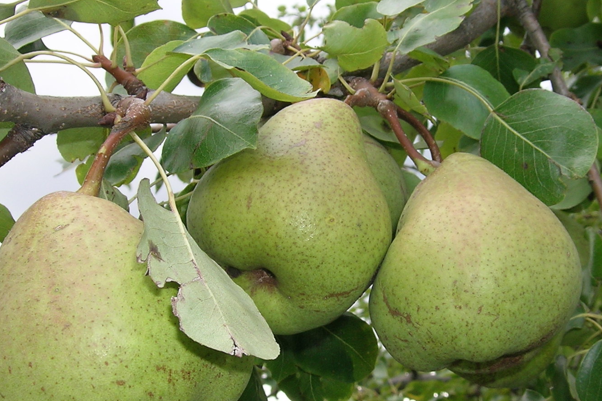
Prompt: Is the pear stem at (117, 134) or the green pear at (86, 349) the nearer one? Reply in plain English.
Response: The green pear is nearer the lens.

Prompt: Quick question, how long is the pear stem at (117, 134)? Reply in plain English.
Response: 0.037 m end to end.

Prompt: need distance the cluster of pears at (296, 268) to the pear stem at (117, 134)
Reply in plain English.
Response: They're about 0.074 m apart.

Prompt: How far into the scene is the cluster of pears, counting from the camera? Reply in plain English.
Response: Estimated at 0.294 m.

